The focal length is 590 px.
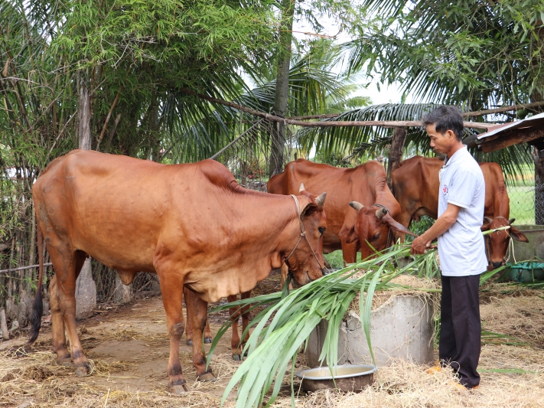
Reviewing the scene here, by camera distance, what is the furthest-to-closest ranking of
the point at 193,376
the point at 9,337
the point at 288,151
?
the point at 288,151
the point at 9,337
the point at 193,376

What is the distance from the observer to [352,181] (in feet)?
25.4

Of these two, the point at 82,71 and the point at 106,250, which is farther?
the point at 82,71

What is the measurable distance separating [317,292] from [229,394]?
1.01 meters

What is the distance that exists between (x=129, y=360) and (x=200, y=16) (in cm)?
339

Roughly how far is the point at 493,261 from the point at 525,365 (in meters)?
2.42

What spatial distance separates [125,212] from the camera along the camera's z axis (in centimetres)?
484

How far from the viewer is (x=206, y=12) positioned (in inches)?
228

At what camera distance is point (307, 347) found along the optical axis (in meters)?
4.70

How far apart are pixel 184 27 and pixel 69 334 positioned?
3.14m

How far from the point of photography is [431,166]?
27.9ft

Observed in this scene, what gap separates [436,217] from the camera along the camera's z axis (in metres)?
8.95

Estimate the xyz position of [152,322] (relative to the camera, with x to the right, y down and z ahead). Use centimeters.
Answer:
(-139, 139, 684)

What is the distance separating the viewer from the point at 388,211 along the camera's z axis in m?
6.59

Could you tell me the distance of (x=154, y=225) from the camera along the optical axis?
4.72m

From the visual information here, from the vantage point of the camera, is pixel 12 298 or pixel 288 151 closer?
pixel 12 298

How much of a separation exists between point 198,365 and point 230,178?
1.55m

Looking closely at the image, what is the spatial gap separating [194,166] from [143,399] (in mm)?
1872

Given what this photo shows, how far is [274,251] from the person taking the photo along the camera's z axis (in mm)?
4898

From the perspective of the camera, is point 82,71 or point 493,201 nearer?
point 82,71

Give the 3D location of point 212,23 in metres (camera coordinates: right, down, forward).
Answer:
(-0.60, -1.81, 5.86)

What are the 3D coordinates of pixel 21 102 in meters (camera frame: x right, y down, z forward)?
(-2.68, -1.09, 6.28)

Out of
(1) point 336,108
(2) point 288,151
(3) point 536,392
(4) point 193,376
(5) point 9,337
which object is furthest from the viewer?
(1) point 336,108
